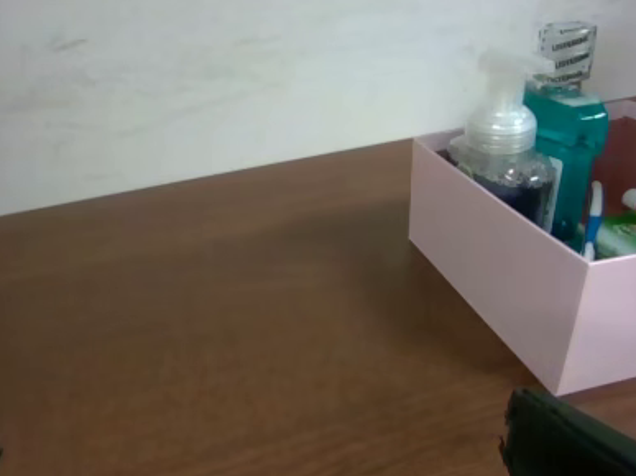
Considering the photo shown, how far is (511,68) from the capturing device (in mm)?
345

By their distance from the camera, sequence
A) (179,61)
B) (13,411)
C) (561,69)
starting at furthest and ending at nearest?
(179,61) > (561,69) > (13,411)

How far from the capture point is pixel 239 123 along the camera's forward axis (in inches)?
24.15

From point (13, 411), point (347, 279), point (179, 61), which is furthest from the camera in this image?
point (179, 61)

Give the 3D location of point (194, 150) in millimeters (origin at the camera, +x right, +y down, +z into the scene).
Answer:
(-144, -102, 608)

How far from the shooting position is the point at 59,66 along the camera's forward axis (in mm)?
525

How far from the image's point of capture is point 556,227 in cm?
39.1

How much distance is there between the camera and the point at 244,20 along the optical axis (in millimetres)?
568

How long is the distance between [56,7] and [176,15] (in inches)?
4.72

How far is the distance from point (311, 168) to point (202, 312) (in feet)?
0.895

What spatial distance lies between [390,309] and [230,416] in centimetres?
14.0

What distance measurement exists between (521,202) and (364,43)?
340 millimetres

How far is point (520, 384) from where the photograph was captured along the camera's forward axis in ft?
1.068

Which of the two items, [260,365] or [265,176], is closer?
[260,365]

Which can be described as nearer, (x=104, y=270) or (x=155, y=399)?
(x=155, y=399)

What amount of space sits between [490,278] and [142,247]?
0.302 metres

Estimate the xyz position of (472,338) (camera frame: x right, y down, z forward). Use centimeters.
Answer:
(9.9, 6.6, 36.1)

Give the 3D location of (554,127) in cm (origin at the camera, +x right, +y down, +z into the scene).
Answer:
(15.3, -7.3, 36.7)

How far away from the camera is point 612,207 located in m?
0.489

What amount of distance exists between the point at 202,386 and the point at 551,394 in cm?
20.5

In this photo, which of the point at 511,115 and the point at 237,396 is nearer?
the point at 237,396

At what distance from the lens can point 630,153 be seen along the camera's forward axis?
0.485m

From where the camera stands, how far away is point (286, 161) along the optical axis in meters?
0.642
